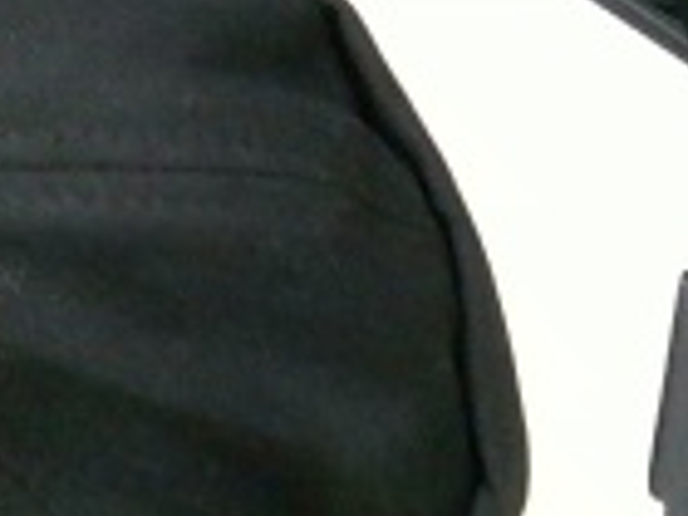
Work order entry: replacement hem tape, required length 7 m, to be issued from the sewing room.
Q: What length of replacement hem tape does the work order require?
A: The work order requires 7 m of replacement hem tape.
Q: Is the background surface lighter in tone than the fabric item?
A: Yes, it is lighter.
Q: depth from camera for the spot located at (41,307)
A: 14.8 centimeters.
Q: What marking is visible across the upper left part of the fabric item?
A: A thin, dark, seam-like line runs roughly horizontally across the fabric.
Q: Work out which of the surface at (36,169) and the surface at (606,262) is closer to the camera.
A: The surface at (36,169).
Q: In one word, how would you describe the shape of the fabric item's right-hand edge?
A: Curved
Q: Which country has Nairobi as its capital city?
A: Nairobi is the capital city of Kenya.
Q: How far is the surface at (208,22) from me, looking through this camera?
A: 17.1 centimeters.
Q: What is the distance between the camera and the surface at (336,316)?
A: 16.7 centimeters.
